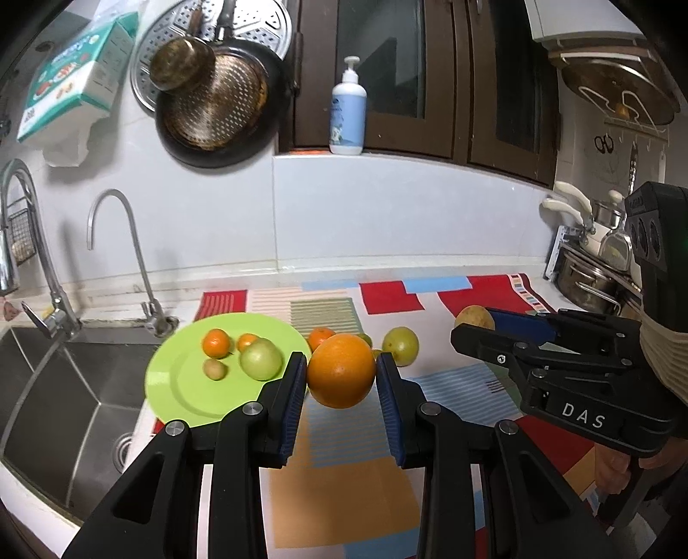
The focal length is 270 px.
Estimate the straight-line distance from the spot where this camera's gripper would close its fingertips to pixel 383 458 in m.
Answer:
0.160

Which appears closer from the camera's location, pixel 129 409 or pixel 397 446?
pixel 397 446

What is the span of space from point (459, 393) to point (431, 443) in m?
0.269

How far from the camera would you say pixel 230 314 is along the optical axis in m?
0.384

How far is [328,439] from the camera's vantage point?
23.8cm

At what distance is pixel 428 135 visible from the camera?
461 mm

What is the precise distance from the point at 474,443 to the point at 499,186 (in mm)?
581

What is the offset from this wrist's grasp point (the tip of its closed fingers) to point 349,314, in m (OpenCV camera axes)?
(0.015, 0.002, 0.301)

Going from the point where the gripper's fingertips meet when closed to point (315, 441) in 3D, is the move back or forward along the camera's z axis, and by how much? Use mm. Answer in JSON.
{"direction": "forward", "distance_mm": 103}

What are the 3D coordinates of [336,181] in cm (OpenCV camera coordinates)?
(-0.7, -18.8, 42.2)

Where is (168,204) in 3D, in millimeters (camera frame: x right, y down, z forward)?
(-305, -155, 378)

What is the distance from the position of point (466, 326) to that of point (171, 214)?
47.7 centimetres

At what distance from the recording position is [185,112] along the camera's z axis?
27.3 cm

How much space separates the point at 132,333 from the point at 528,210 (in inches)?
35.68

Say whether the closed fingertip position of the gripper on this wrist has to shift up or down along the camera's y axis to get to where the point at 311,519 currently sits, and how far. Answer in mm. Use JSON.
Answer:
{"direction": "down", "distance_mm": 157}

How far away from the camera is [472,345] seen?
0.454 feet

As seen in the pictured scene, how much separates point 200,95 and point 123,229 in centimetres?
29.3

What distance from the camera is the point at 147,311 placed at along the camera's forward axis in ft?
1.109

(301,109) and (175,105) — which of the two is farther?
(301,109)

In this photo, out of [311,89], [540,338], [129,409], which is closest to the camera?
[540,338]

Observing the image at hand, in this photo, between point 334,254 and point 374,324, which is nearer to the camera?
point 374,324

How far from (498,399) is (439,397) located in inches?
3.28

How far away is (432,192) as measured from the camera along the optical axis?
457mm

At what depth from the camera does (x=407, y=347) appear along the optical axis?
31.4cm

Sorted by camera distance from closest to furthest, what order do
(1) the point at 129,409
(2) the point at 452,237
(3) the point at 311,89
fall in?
1. (1) the point at 129,409
2. (3) the point at 311,89
3. (2) the point at 452,237

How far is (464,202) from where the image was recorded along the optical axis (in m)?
0.478

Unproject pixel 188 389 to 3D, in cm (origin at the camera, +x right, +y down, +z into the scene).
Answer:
(-18.6, 11.8, 26.8)
